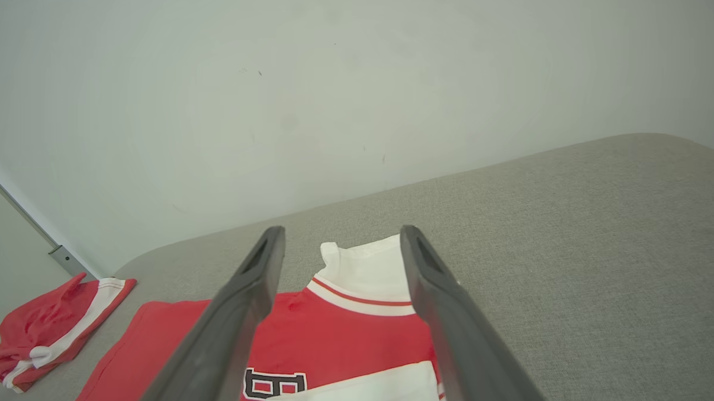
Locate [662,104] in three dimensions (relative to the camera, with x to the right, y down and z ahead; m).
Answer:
(0.532, -0.167, 0.487)

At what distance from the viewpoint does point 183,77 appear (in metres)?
0.57

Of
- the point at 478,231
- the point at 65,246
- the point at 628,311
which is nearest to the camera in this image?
the point at 628,311

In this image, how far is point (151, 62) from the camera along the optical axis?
569 millimetres

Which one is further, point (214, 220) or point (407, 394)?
point (214, 220)

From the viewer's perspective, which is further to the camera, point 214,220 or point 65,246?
point 65,246

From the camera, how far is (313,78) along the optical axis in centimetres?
54.4

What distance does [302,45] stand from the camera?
51.8 cm

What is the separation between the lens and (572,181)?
338mm

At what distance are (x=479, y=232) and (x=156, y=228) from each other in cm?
85.0

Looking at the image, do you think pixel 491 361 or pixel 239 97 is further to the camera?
pixel 239 97

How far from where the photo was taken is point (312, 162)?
630mm

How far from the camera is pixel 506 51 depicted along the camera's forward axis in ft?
1.58

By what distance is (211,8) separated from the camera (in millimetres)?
508

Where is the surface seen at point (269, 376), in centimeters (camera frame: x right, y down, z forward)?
(-7.5, 15.2, 24.4)

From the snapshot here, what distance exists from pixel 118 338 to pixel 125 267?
12.27 inches

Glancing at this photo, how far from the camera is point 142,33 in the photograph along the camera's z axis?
543 mm

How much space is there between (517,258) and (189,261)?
0.48 m

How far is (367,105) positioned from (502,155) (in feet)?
0.93

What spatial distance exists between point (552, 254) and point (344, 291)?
0.19 m

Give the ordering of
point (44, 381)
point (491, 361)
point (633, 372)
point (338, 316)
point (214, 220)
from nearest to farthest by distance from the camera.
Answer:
point (491, 361)
point (633, 372)
point (338, 316)
point (44, 381)
point (214, 220)

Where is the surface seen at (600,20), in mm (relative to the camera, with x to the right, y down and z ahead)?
(383, -282, 442)

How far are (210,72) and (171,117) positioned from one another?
148 millimetres
